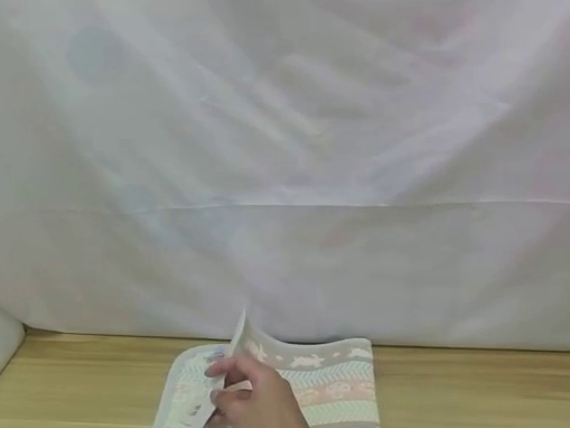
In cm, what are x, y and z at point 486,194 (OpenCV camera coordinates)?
(21.7, -2.2, 57.4)

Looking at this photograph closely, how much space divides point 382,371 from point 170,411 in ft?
0.886

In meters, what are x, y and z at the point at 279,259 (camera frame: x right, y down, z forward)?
(-0.007, 0.062, 0.636)

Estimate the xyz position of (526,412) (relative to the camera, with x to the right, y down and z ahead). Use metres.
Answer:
(0.276, 0.250, 0.572)

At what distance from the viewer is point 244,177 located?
1.940ft

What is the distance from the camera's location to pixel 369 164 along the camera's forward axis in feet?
1.881

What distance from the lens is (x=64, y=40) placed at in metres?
0.516

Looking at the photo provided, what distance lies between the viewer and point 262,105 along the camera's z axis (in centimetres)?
55.8

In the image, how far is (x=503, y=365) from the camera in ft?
2.119

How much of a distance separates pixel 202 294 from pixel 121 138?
234 millimetres

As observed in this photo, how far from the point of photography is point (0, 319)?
66.9cm

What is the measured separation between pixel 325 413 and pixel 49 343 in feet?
1.314

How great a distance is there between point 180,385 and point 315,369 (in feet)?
0.560

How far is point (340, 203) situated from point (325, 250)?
0.228 ft

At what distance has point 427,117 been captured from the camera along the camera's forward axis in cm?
54.8

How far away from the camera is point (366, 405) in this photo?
22.20 inches

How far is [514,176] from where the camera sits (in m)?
0.563
